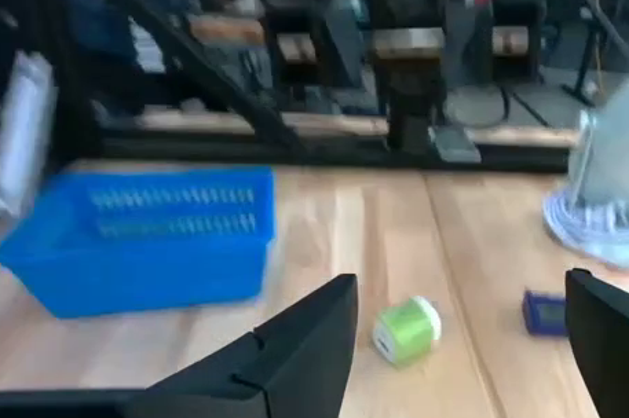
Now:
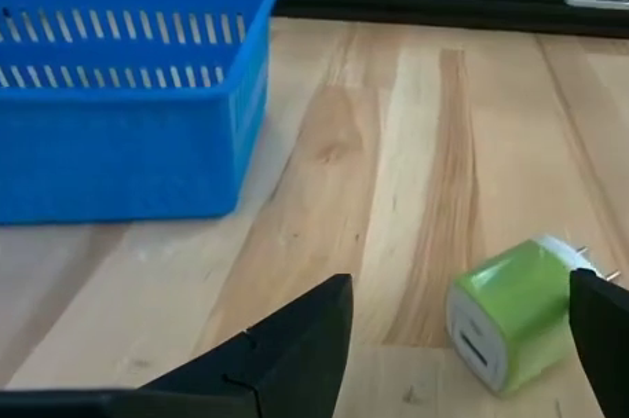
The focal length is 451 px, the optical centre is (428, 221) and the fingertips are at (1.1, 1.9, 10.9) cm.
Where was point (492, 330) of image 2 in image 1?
[391, 338]
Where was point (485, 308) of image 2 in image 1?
[388, 327]
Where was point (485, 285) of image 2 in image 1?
[388, 317]
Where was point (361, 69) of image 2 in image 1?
[313, 207]
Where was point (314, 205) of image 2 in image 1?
[299, 291]
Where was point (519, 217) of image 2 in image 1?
[407, 290]
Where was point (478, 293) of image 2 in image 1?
[385, 320]
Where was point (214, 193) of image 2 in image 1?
[251, 286]
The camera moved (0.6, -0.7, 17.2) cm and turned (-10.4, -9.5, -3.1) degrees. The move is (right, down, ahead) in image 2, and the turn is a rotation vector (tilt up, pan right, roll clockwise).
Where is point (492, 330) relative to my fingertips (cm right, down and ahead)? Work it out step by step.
In image 1: (391, 338)
Lens distortion: small
Without the rotation = (391, 338) rotated by (10.4, 9.5, 3.1) degrees = (462, 253)
Parallax in y = 253 - 330 = -77 px
Pixels from centre = 253 - 221 = 32 px
Depth = (focal length × move down - pixels from centre × move ahead) / parallax = (451 × (-0.7) - 32 × 17.2) / (-77) = (-315.7 - 550.4) / (-77) = -866.1 / (-77) = 11.2 cm
Right of the camera = (x - centre x) × depth / focal length = (492 - 428) × 11.2 / 451 = 1.6 cm
Down from the camera = (y - centre y) × depth / focal length = (330 - 221) × 11.2 / 451 = 2.7 cm
Offset = (right, down, depth) - fingertips = (1.6, 2.7, 11.2) - (1.1, 1.9, 10.9) = (0.5, 0.8, 0.3) cm
Between the fingers? yes
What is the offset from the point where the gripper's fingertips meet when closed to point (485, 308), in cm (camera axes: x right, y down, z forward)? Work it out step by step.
In image 1: (388, 327)
Lens distortion: small
Without the rotation = (388, 327) rotated by (10.4, 9.5, 3.1) degrees = (460, 243)
Parallax in y = 243 - 308 = -65 px
Pixels from centre = 243 - 221 = 22 px
Depth = (focal length × move down - pixels from centre × move ahead) / parallax = (451 × (-0.7) - 22 × 17.2) / (-65) = (-315.7 - 378.4) / (-65) = -694.1 / (-65) = 10.7 cm
Right of the camera = (x - centre x) × depth / focal length = (485 - 428) × 10.7 / 451 = 1.4 cm
Down from the camera = (y - centre y) × depth / focal length = (308 - 221) × 10.7 / 451 = 2.1 cm
Offset = (right, down, depth) - fingertips = (1.4, 2.1, 10.7) - (1.1, 1.9, 10.9) = (0.3, 0.2, -0.2) cm
Between the fingers? yes
